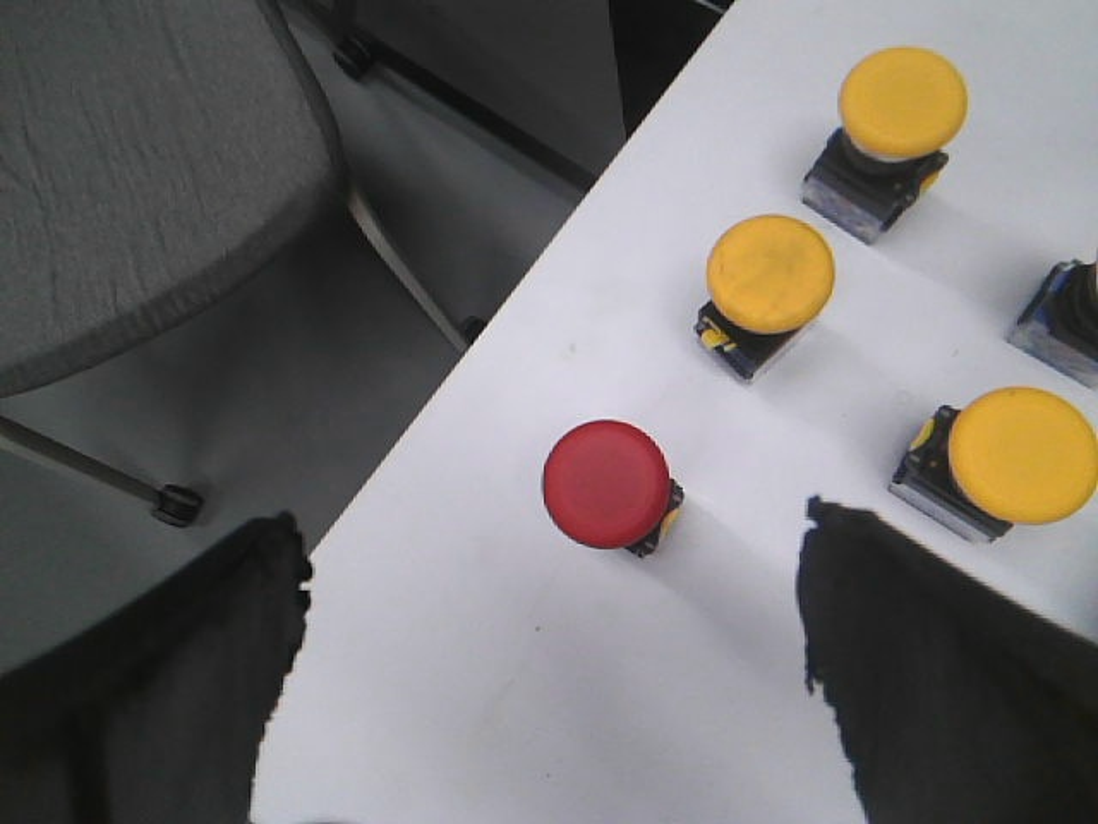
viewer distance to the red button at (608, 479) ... 9.9 in
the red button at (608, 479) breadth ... 1.5 in
